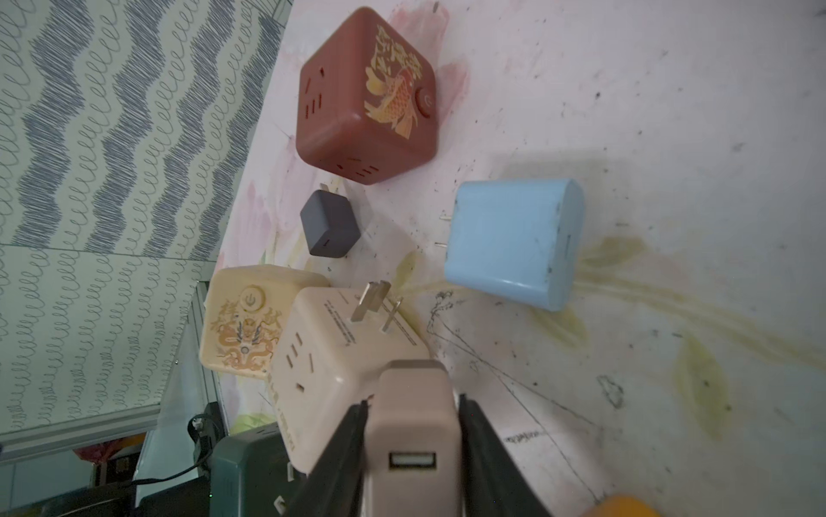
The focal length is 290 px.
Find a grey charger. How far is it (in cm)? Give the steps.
Position in the image: (329, 228)
Endpoints: (304, 230), (355, 217)
Apparent span = √((355 - 304)² + (230 - 217)²) = 53 px
Physical span ≈ 3.6 cm
Depth = focal length × physical span / apparent span = 290 × 3.6 / 53 = 19.7 cm
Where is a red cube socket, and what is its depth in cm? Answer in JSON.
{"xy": [366, 98], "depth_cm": 12.6}
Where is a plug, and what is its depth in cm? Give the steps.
Position in the image: (413, 425)
Endpoints: (363, 442), (461, 442)
Apparent span = 461 - 363 = 98 px
Physical span ≈ 2.7 cm
Depth = focal length × physical span / apparent span = 290 × 2.7 / 98 = 8.0 cm
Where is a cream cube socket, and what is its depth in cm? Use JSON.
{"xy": [330, 358], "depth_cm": 11.6}
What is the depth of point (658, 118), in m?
0.10
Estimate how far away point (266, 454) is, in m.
0.17
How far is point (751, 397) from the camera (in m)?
0.08
